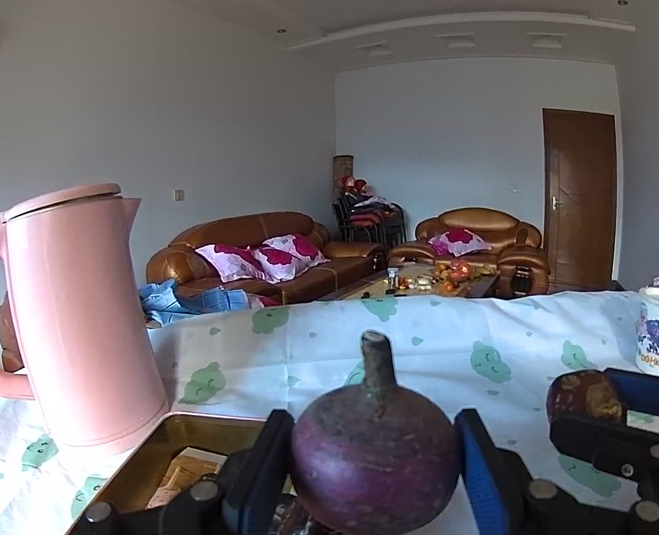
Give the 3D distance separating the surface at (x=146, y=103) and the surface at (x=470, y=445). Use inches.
~120.7 inches.
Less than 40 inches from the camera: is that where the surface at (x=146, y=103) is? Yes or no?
No.
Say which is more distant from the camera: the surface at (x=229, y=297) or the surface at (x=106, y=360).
The surface at (x=229, y=297).
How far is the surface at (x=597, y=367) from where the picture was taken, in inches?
~13.9 inches.
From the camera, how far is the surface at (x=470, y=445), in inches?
~3.5 inches.
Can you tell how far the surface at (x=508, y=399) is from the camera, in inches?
~12.2 inches.
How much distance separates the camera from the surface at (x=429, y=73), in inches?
~161.3 inches.
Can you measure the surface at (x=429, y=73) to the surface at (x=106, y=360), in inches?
~188.0 inches.
